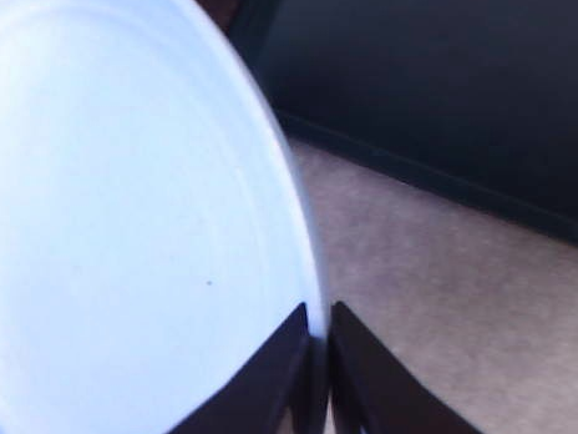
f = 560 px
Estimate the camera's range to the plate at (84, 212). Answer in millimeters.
165 millimeters, roughly.
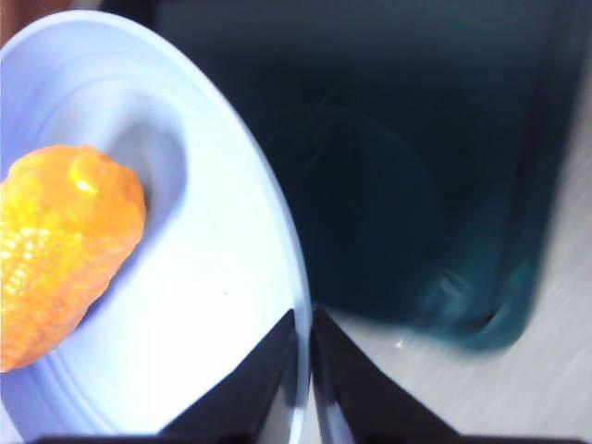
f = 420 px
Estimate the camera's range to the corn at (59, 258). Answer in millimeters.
131 millimeters, roughly.
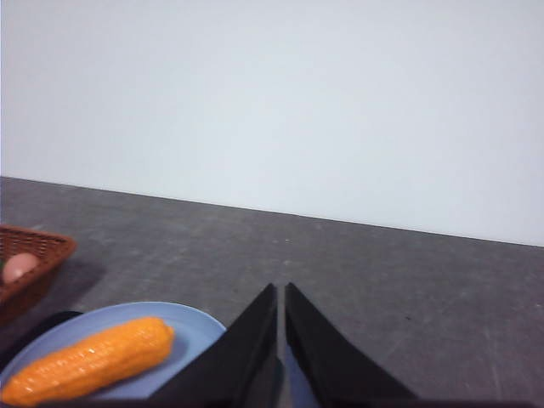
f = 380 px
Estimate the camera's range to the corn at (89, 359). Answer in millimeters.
326 millimeters, roughly.
